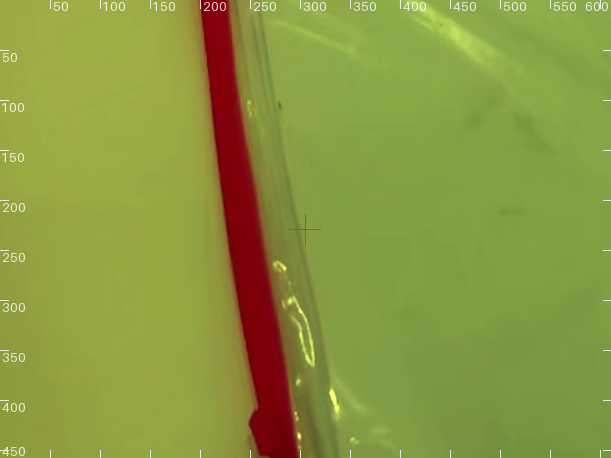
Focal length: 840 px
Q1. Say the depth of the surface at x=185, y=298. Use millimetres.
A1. 224 mm

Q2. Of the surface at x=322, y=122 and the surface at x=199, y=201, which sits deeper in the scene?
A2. The surface at x=322, y=122

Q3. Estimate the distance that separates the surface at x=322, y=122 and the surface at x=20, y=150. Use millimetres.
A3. 95 mm

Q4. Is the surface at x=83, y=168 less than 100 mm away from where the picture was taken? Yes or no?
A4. No

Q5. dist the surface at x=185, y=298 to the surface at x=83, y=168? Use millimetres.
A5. 43 mm

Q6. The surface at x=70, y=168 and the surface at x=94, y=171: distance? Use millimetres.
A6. 6 mm

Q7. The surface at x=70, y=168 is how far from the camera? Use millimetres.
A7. 223 mm

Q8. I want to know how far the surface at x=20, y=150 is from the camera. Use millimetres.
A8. 222 mm

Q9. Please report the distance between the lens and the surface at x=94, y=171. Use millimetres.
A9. 225 mm

